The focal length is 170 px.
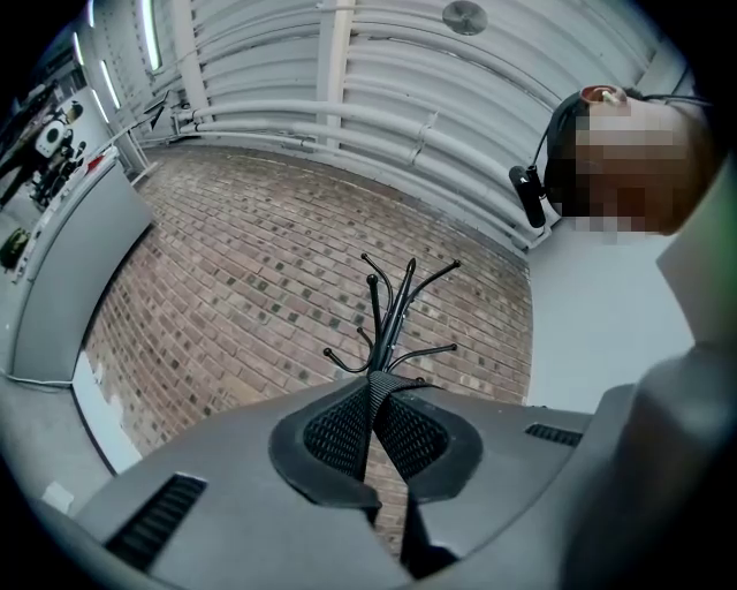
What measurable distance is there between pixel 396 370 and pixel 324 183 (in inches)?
46.65

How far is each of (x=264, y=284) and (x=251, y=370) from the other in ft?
1.204

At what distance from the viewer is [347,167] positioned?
3.780 ft

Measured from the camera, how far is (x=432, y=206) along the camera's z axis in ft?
3.708

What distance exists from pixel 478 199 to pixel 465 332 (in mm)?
851

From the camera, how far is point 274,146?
1153mm

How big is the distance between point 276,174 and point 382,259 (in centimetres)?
100.9

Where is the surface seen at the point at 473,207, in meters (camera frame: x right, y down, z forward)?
(0.713, -0.569, 0.992)

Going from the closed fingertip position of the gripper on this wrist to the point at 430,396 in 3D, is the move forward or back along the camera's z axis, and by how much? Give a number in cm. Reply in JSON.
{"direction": "back", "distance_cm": 3.6}

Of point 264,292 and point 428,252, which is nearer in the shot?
point 264,292

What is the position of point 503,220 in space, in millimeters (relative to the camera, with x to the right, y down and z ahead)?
(934, -495, 963)

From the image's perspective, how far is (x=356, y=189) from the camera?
41.72 inches

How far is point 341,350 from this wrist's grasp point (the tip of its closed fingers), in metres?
0.584

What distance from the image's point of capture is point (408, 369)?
0.667m

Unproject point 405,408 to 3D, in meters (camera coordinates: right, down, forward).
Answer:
(0.018, 0.055, 0.073)

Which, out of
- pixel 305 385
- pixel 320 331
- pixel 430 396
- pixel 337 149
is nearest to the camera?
pixel 430 396

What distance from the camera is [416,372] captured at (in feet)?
2.188

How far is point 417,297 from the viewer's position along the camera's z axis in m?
0.804

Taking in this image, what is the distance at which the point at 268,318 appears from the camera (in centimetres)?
65.3

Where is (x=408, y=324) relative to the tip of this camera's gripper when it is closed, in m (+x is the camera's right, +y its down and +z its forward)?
(0.171, 0.086, 0.634)

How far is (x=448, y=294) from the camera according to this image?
84.5cm

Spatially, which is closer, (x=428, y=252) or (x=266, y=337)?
(x=266, y=337)

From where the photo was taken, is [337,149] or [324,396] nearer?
[324,396]

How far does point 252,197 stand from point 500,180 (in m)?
1.491

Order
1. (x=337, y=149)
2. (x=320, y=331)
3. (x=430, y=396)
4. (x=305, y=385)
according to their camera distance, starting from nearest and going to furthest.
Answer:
(x=430, y=396) → (x=305, y=385) → (x=320, y=331) → (x=337, y=149)

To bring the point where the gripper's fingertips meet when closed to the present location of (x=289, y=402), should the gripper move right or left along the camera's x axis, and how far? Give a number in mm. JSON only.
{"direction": "left", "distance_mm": 43}

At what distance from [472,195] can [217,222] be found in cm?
157.1
